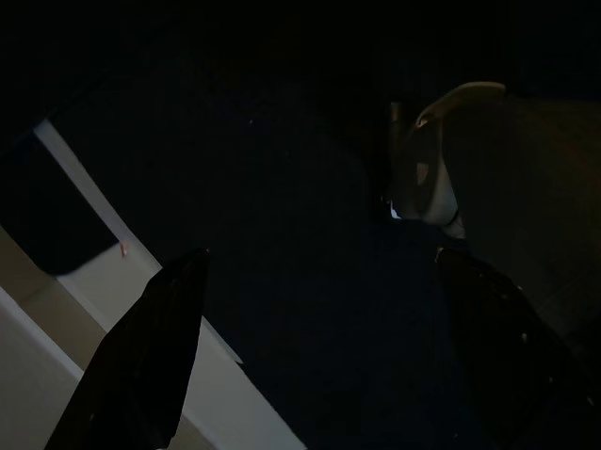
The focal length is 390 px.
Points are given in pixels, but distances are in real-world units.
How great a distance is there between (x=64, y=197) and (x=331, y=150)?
40.2cm

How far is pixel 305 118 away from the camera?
1.829ft

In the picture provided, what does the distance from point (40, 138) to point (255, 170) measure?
0.31m

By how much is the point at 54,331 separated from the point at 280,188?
36.7cm

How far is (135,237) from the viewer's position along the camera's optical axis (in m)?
0.59

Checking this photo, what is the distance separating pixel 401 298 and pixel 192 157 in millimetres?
413

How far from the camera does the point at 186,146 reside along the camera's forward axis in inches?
22.22

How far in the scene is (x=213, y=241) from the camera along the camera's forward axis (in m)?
0.61

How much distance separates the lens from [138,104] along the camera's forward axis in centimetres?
53.9

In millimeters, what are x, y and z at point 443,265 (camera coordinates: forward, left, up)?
(105, -39, -11)

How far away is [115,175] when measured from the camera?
1.861 ft

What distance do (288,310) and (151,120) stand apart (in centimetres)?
36.9

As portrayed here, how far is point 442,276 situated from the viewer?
106 millimetres

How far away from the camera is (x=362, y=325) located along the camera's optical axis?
2.189 ft

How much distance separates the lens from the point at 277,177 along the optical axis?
0.58 meters

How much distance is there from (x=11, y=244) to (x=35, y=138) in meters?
0.16

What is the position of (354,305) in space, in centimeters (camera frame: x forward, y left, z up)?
(65.5, -9.3, -13.8)

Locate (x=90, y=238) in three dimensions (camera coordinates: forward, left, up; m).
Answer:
(0.582, 0.319, -0.021)
